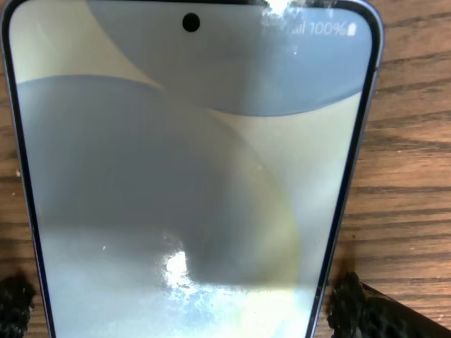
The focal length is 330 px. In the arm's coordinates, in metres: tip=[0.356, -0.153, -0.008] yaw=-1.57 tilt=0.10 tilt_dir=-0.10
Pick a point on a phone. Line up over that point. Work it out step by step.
Phone: pixel (191, 103)
Where the gripper would land: (183, 295)
Error right in the picture ≈ 0.001 m
Error up in the picture ≈ 0.056 m
Picture right, in the arm's axes = (cos(yaw), sin(yaw)) = (cos(-1.57), sin(-1.57)) = (0.001, -1.000)
Picture up, in the arm's axes = (-sin(yaw), cos(yaw)) = (1.000, 0.001)
Move = error right * picture right + error up * picture up = 0.001 * (0.001, -1.000) + 0.056 * (1.000, 0.001) = (0.056, -0.001) m
Goal = tip + move = (0.356, -0.153) + (0.056, -0.001) = (0.412, -0.154) m
Length of the move = sqrt(0.056^2 + (-0.001)^2) = 0.056 m
Lined up to begin with (within 0.02 m)? 0.056 >= 0.02, so no
